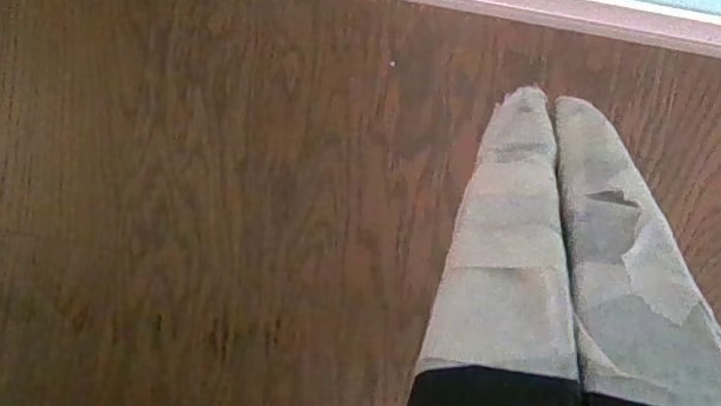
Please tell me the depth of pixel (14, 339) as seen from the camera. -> Estimated at 64.2 centimeters.
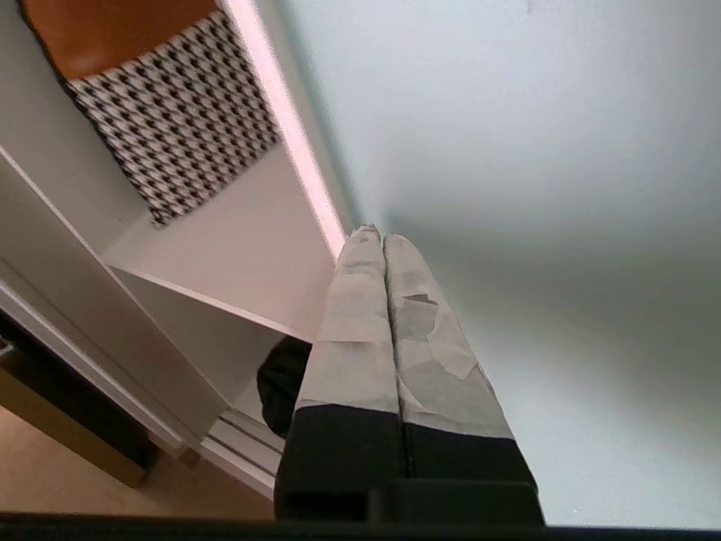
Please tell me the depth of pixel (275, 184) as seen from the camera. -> Estimated at 69.8 centimeters.
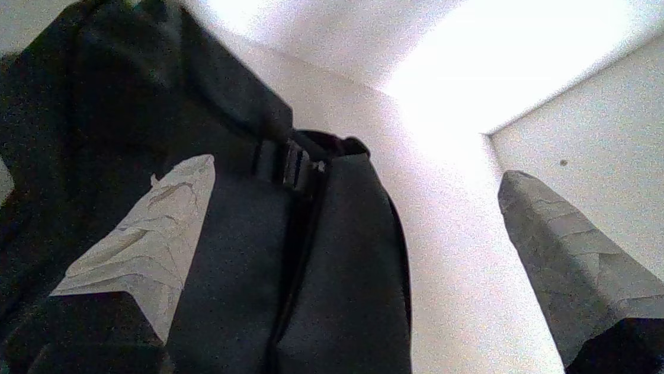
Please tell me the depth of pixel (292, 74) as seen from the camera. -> Estimated at 44.8 centimeters.
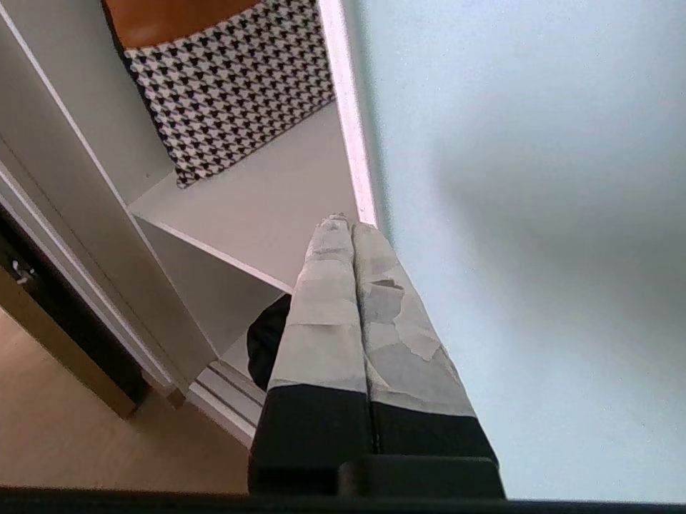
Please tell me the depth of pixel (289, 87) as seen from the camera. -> Estimated at 74.8 centimeters.
